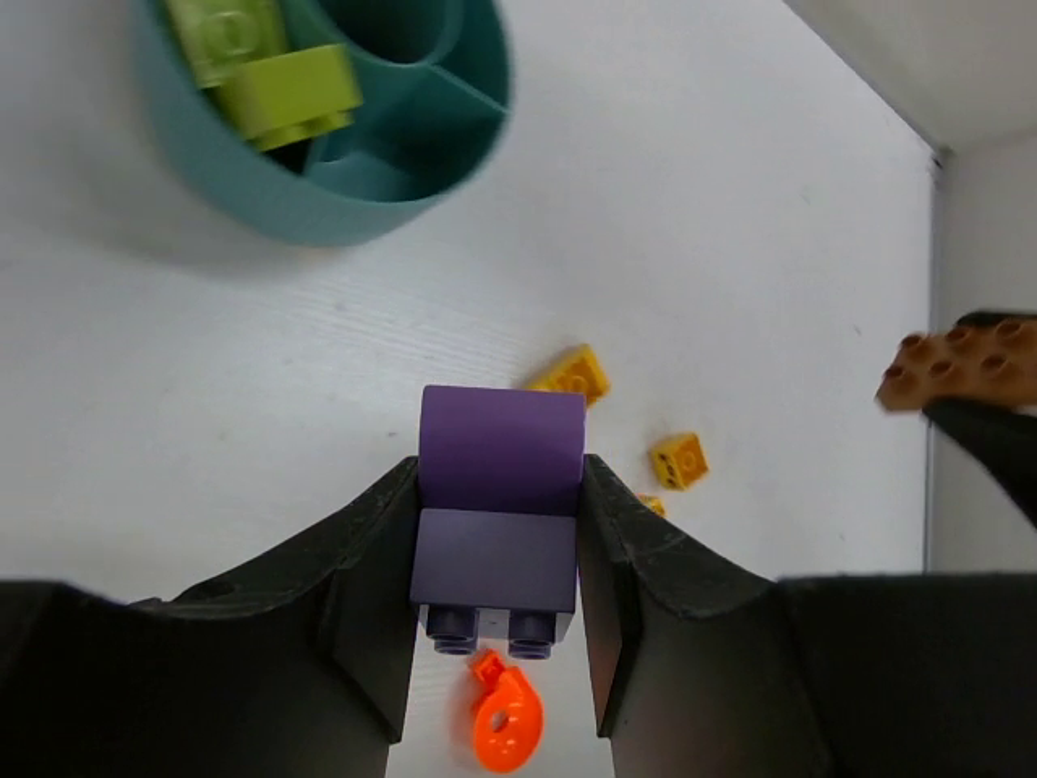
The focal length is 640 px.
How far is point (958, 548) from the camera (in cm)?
73.9
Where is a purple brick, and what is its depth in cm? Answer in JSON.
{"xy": [498, 449], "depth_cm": 12.5}
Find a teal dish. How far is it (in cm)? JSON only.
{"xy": [433, 72], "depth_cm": 26.4}
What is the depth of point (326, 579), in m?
0.08
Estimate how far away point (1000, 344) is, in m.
0.20
